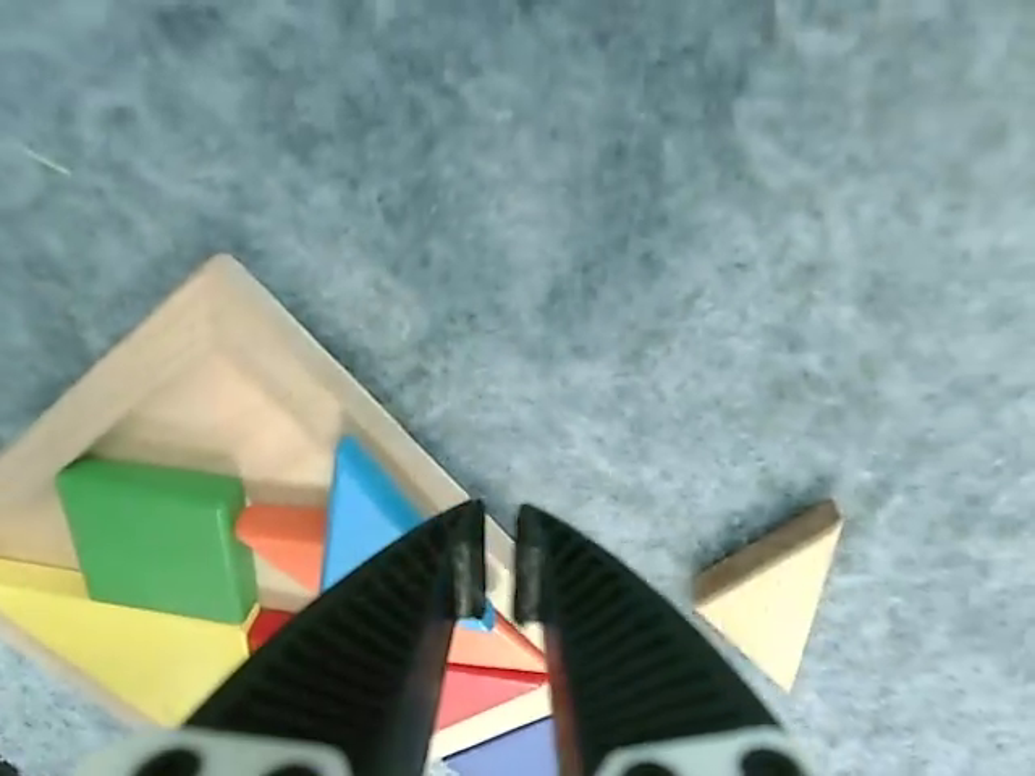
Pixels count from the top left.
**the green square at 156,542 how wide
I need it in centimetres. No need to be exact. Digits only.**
4

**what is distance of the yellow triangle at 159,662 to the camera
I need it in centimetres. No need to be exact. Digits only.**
17

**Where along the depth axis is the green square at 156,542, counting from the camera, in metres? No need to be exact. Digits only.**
0.15

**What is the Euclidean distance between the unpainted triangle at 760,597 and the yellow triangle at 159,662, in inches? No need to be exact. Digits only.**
5

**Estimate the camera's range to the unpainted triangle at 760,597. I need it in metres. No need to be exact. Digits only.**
0.14

